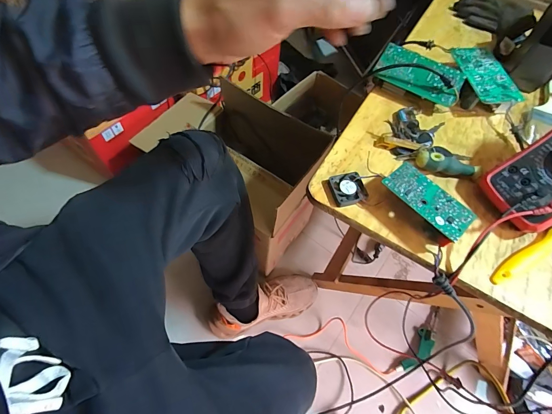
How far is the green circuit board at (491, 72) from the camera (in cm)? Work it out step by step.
Opposite edges: (450, 49), (524, 99)
Actual size ≈ 13.7 cm
Size in pixels = √((524 − 450)² + (99 − 49)²) = 89 px
Focal length ≈ 310 px
Distance from the camera = focal length × actual size ÷ size in pixels = 310 × 13.7 ÷ 89 = 47.7 cm
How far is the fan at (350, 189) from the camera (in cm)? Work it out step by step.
Opposite edges: (341, 174), (354, 204)
Actual size ≈ 4.1 cm
Size in pixels = √((354 − 341)² + (204 − 174)²) = 33 px
Distance from the camera = focal length × actual size ÷ size in pixels = 310 × 4.1 ÷ 33 = 38.5 cm
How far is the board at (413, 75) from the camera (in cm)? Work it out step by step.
Opposite edges: (378, 59), (459, 92)
Actual size ≈ 13.1 cm
Size in pixels = √((459 − 378)² + (92 − 59)²) = 87 px
Distance from the camera = focal length × actual size ÷ size in pixels = 310 × 13.1 ÷ 87 = 46.7 cm
